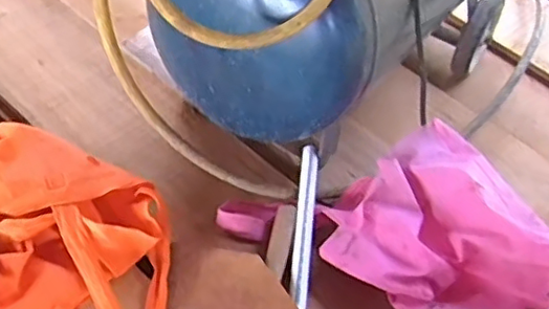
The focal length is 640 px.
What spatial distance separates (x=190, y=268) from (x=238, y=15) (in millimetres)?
295

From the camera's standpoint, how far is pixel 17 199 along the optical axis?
726 millimetres

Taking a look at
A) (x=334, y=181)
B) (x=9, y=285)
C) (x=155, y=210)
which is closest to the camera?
(x=9, y=285)

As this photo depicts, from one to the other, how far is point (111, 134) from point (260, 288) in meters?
0.318

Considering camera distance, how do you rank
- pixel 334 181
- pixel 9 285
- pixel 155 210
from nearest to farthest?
pixel 9 285, pixel 155 210, pixel 334 181

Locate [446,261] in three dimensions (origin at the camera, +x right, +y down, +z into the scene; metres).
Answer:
(0.196, 0.122, 0.736)

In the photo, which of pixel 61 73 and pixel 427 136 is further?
pixel 61 73

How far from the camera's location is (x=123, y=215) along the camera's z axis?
78.7cm

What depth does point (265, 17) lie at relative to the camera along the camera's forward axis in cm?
67.0

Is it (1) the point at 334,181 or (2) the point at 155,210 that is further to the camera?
(1) the point at 334,181

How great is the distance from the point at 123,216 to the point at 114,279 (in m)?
0.086

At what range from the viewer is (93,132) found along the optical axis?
2.911ft

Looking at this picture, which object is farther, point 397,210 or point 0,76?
point 0,76

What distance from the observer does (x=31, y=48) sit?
0.969 meters

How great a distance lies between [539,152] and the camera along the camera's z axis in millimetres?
1034

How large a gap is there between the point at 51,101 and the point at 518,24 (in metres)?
0.858

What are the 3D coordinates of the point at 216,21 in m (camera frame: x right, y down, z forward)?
(-0.063, -0.144, 0.693)

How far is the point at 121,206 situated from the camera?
786 mm

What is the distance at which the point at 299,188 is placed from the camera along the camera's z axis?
81.4 centimetres

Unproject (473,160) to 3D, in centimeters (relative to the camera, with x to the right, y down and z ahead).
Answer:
(24.5, 0.8, 79.8)

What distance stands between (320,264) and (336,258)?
2.6 centimetres

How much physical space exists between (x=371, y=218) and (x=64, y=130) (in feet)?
1.436

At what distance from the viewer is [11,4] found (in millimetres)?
1043
